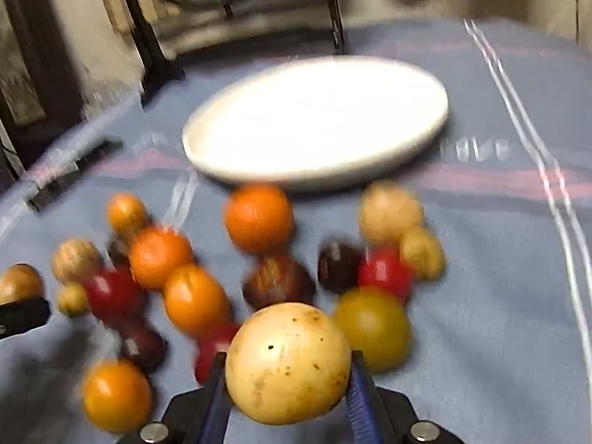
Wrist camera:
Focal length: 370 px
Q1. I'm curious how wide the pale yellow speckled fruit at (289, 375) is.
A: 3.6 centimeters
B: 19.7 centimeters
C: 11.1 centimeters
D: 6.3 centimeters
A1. A: 3.6 centimeters

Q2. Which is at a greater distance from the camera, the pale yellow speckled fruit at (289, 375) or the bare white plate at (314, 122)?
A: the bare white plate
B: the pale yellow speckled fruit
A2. A: the bare white plate

